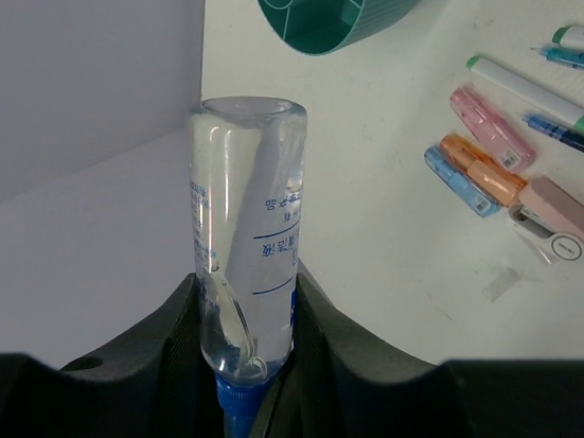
<question>From the viewpoint of someone looking back toward the camera, is the stubby pink marker at <485, 124> left of the blue cap at <241, 401>?</question>
<answer>yes</answer>
<question>To make space for a caption beside the blue cap at <241, 401>, away from the stubby pink marker at <485, 124>, should the image be padded on the left or right edge?</question>
<answer>left</answer>
<question>To touch the stubby pink marker at <485, 124>, would the camera have to travel farther than the blue cap at <241, 401> is from it?</question>
<answer>yes</answer>
